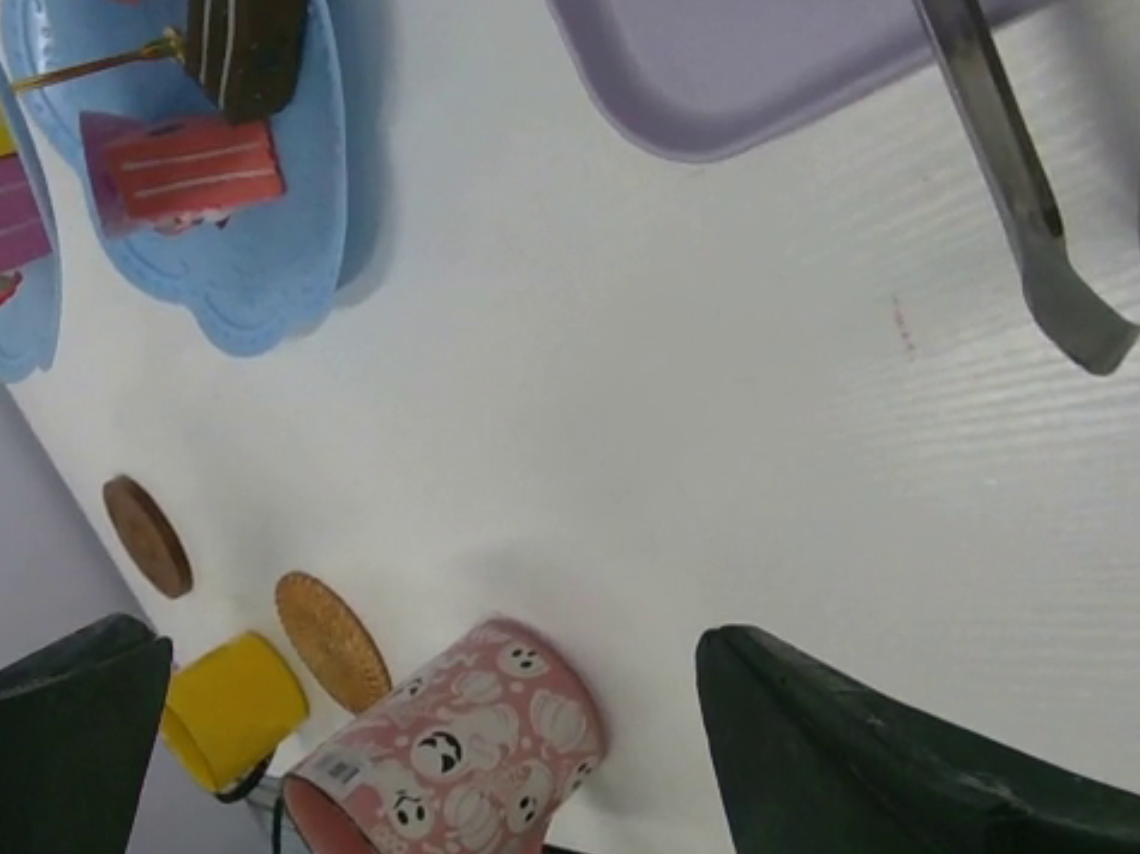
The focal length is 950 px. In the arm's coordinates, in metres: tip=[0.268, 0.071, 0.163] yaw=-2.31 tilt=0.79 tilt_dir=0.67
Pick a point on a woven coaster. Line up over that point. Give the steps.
Woven coaster: at (337, 648)
Where the gripper would land: (873, 288)
Error right in the image ≈ -0.233 m
Error up in the image ≈ -0.341 m
Image right, in the arm's axes = (cos(yaw), sin(yaw)) = (cos(-2.31), sin(-2.31)) = (-0.674, -0.739)
Image up, in the arm's axes = (-sin(yaw), cos(yaw)) = (0.739, -0.674)
Move = error right · image right + error up · image up = -0.233 · (-0.674, -0.739) + (-0.341) · (0.739, -0.674) = (-0.095, 0.402) m
Goal = tip + move = (0.268, 0.071) + (-0.095, 0.402) = (0.173, 0.473) m
Length of the move = √((-0.095)² + 0.402²) = 0.413 m
Lined up to begin with (within 0.02 m)? 0.413 ≥ 0.02, so no
